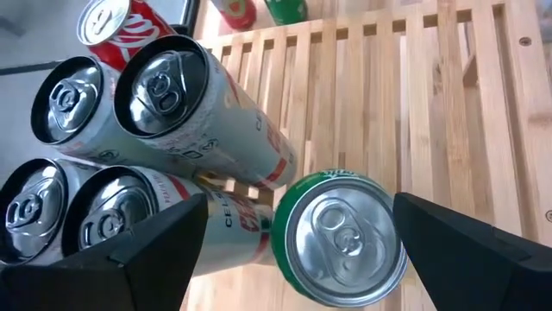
**Question:** In gripper coordinates, how is the green can at (340, 242) offset from the fingertips? A rough figure will do. Reply in plain English.
**Answer:** Estimate: 0.02 m to the right, 0.02 m down and 0.00 m forward.

